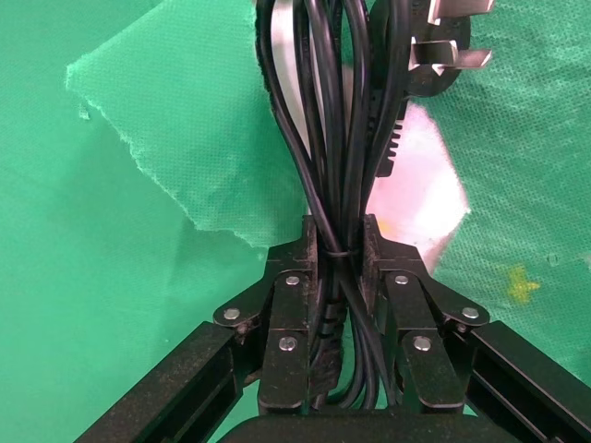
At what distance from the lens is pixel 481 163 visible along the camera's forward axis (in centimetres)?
15.1

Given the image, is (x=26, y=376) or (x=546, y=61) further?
(x=26, y=376)

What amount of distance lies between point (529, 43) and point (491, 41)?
0.042 feet

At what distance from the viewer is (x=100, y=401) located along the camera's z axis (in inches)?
10.93

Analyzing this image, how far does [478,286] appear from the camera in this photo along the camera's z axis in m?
0.16

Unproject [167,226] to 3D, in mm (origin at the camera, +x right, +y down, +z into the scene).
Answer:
(-68, 3, 218)

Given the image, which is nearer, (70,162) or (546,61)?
(546,61)

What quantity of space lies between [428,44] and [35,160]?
224 millimetres

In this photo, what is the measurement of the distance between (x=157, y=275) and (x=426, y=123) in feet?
0.54

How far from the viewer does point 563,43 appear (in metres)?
0.14

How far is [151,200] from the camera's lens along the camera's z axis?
0.22 metres

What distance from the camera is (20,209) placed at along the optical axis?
254 mm

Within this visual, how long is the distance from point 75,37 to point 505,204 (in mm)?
217

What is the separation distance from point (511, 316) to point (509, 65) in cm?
9.6

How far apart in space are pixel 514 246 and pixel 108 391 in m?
0.26

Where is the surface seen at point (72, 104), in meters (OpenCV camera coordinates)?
(-0.118, -0.062, 0.219)

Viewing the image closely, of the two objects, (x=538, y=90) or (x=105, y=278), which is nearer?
(x=538, y=90)

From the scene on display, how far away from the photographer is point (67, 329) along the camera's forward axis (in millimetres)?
267

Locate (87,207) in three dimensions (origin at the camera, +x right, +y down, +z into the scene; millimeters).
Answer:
(-118, -8, 235)

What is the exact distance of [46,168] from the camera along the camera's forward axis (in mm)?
238

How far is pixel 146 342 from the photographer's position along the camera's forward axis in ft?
0.81
